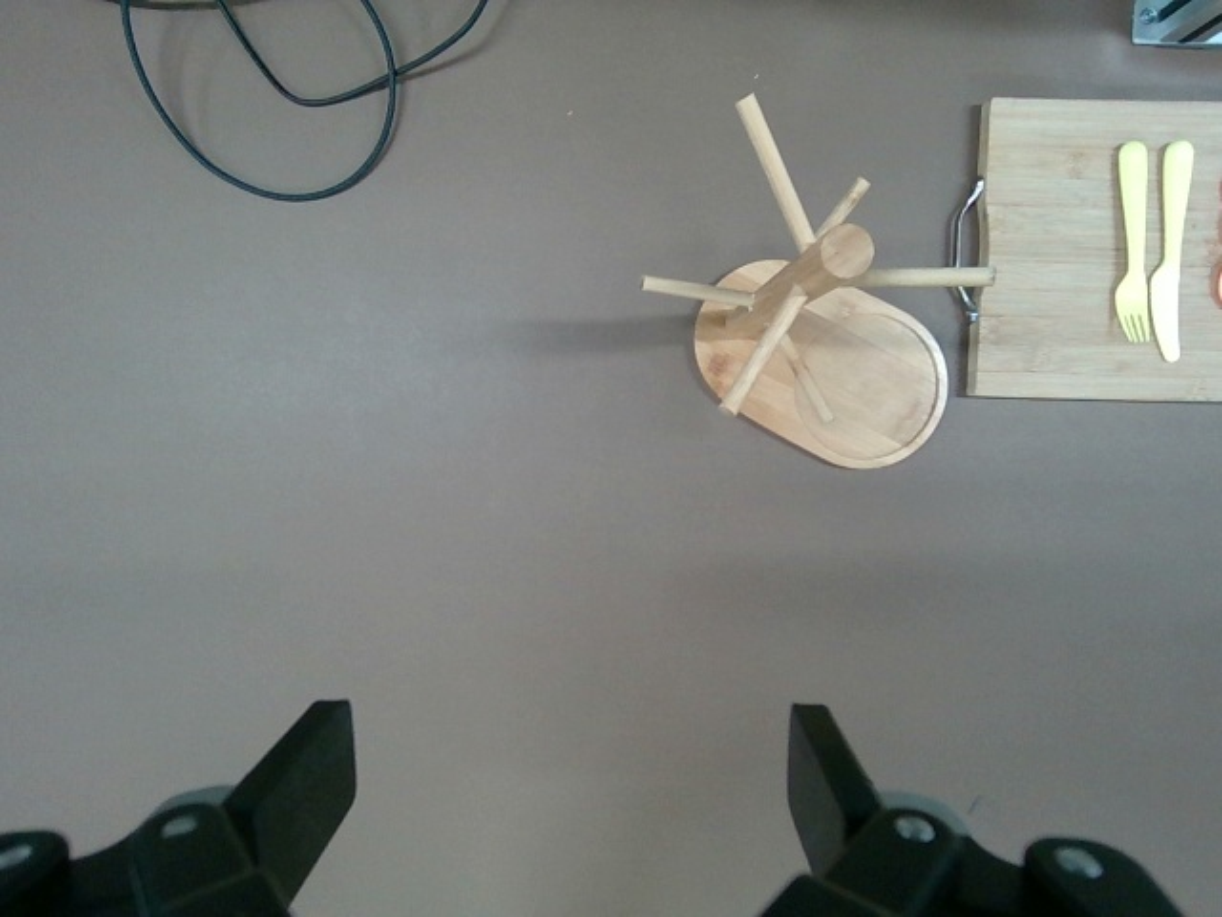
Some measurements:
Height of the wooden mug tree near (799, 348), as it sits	289 mm.
